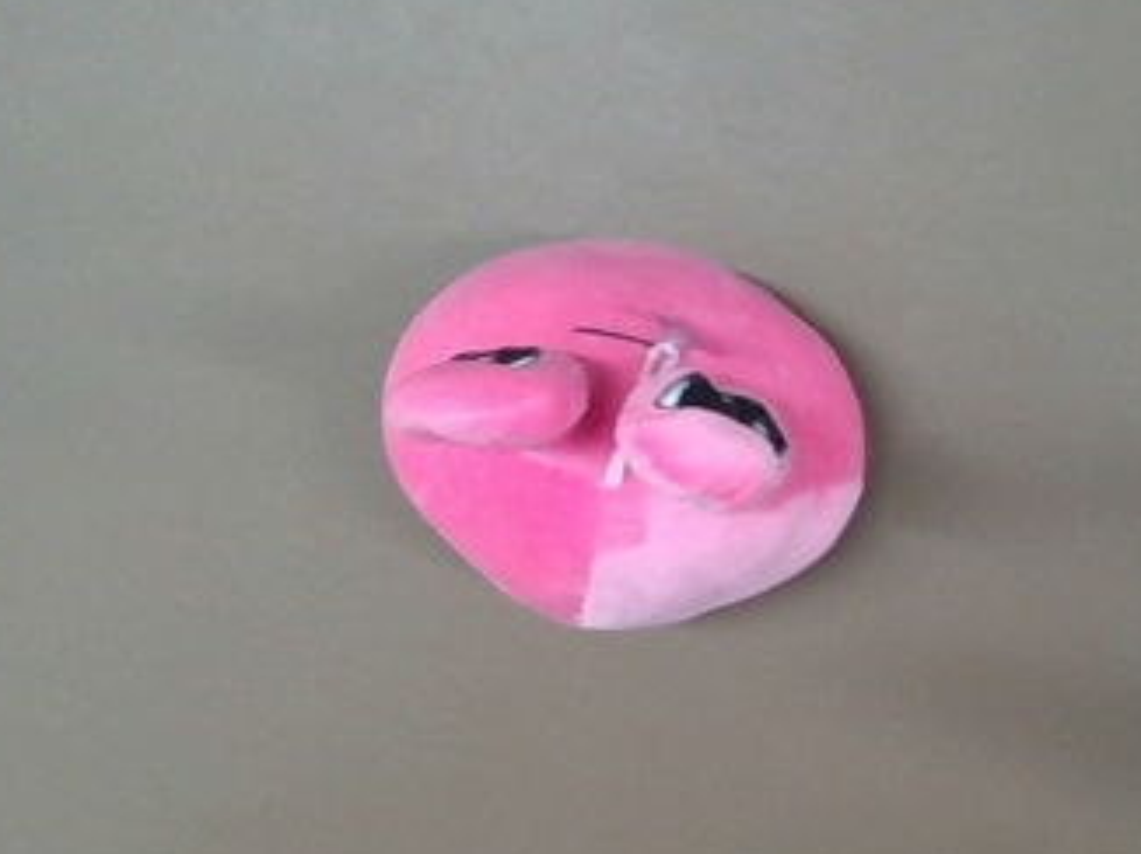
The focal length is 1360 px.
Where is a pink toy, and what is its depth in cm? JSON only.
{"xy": [631, 435], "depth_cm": 41.4}
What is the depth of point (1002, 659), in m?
0.594
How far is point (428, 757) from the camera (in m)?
0.648
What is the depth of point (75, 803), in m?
0.683
